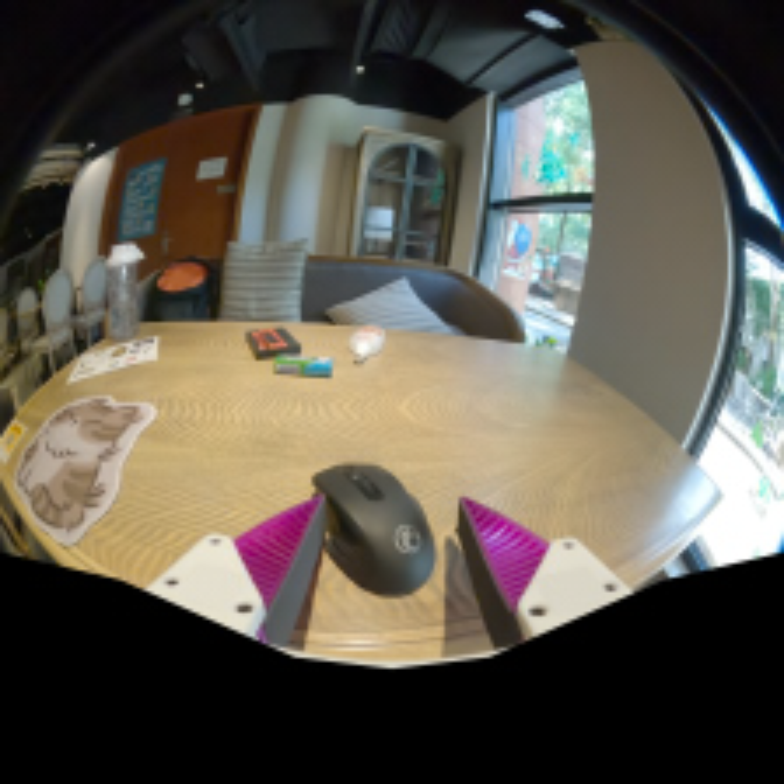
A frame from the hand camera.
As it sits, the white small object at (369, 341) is 2.5 cm tall.
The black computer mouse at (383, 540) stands 4.0 cm high.
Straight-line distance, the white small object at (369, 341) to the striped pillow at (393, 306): 89.3 cm.
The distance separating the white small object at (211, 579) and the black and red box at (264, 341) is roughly 48.5 cm.
